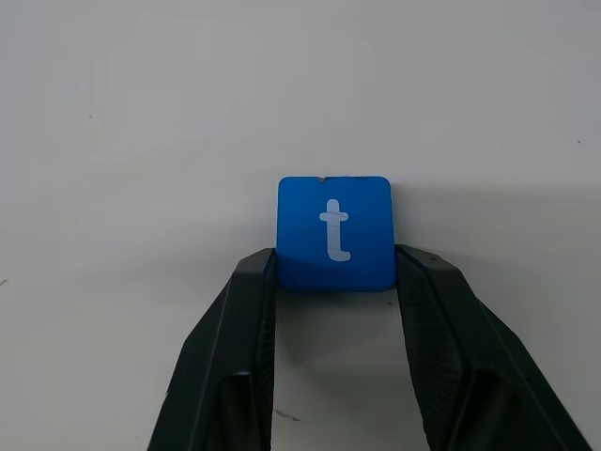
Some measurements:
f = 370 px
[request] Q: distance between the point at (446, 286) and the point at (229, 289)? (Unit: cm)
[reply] 4.2
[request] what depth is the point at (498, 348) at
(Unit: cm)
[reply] 6.1
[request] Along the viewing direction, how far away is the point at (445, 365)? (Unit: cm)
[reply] 6.4
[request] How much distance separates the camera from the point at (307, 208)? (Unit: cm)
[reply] 9.8
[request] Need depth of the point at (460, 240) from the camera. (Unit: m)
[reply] 0.109
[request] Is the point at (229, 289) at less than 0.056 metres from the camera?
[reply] No
